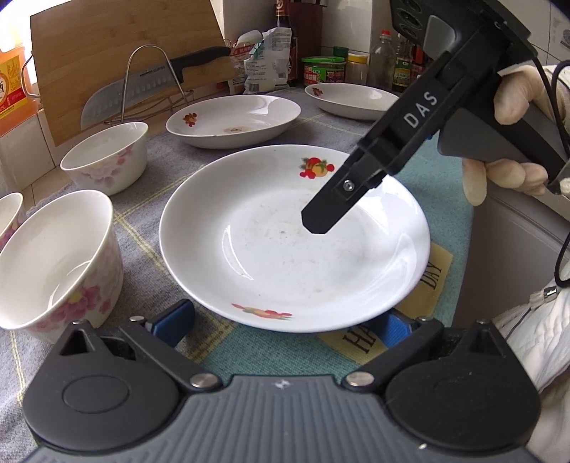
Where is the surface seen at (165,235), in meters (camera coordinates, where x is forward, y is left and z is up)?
(0.150, 0.071, 0.002)

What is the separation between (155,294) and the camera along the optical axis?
0.155 meters

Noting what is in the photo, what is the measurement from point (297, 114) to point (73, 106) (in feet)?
1.032

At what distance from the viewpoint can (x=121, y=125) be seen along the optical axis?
10.15 inches

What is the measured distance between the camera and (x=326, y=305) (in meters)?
0.145

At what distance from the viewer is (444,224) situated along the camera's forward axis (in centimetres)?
20.6

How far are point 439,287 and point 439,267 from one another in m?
0.020

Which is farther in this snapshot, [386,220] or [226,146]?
[226,146]

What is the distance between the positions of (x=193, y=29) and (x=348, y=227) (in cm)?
45.4

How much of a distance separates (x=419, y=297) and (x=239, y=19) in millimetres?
661

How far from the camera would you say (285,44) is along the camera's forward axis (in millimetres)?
466

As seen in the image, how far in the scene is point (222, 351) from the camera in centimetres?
13.1

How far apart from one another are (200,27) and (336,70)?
307mm

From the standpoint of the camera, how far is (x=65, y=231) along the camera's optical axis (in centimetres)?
14.7

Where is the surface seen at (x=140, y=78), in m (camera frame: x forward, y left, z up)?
(0.305, 0.215, 0.241)

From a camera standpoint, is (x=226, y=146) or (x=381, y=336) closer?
(x=381, y=336)

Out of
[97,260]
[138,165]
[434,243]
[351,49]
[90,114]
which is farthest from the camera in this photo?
[351,49]

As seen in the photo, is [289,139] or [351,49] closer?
[289,139]

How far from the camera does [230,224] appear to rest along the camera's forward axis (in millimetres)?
195

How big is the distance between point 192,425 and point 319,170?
0.718ft

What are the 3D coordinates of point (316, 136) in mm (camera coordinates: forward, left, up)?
(327, -44, 132)

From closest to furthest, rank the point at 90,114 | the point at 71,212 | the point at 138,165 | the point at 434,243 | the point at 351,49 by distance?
1. the point at 71,212
2. the point at 434,243
3. the point at 138,165
4. the point at 90,114
5. the point at 351,49

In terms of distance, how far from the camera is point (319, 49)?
0.562m
